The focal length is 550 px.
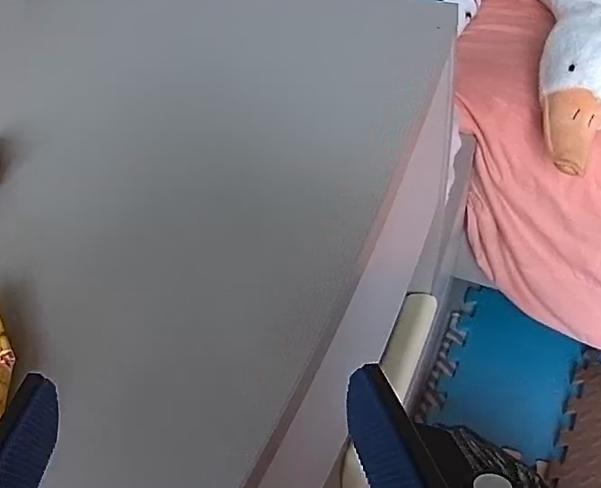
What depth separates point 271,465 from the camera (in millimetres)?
169

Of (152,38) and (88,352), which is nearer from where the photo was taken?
(88,352)

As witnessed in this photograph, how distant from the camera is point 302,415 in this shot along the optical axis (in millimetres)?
185

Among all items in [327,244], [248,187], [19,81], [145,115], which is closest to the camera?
[327,244]

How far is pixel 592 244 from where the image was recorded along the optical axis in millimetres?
739

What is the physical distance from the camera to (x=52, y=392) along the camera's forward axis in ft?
0.359

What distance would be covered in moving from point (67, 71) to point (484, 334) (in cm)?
88.2

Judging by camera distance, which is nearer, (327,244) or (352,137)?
(327,244)

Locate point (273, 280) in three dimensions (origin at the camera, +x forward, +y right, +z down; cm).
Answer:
(21.1, -1.0, 1.4)

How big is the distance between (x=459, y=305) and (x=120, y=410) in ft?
3.109

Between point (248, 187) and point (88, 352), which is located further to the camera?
point (248, 187)

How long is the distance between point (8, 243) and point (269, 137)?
0.137m

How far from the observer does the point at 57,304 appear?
21.1 centimetres

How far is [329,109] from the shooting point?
0.904 feet

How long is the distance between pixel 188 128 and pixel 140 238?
75mm

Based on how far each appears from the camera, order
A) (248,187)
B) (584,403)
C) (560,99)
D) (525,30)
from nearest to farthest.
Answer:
(248,187), (560,99), (525,30), (584,403)

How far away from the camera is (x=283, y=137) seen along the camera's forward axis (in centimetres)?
26.5

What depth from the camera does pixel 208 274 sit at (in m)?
0.215

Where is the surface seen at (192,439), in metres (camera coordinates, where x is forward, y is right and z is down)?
(0.171, -0.034, 0.064)

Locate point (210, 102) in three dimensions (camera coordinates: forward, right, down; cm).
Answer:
(29.1, -4.8, -7.7)

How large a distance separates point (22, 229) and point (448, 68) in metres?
0.257

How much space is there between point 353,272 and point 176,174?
0.330ft

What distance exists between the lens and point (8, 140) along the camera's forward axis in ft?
0.969
